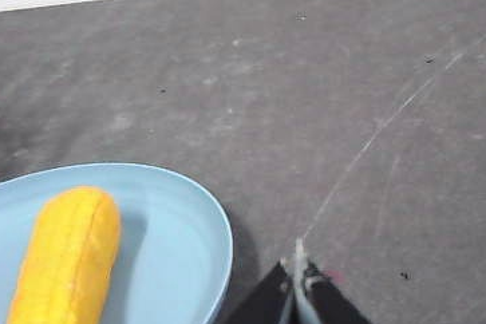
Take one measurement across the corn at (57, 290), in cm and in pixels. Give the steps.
Physical size ≈ 3.8 cm
Endpoints: (18, 282), (103, 300)
Apparent size = sqrt((103 - 18)^2 + (300 - 282)^2) = 87 px
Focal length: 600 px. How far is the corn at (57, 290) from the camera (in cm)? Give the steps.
Depth = focal length * physical size / apparent size = 600 * 3.8 / 87 = 26.2 cm
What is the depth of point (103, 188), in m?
0.37
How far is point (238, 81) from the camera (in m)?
0.52
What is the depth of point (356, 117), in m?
0.44
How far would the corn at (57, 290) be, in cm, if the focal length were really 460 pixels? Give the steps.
Depth = focal length * physical size / apparent size = 460 * 3.8 / 87 = 20.1 cm
